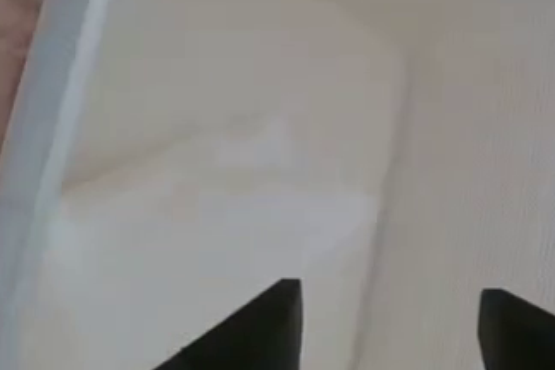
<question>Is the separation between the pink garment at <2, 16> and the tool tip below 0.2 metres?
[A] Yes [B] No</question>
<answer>[B] No</answer>
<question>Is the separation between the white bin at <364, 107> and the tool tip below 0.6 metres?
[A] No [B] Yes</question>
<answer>[B] Yes</answer>
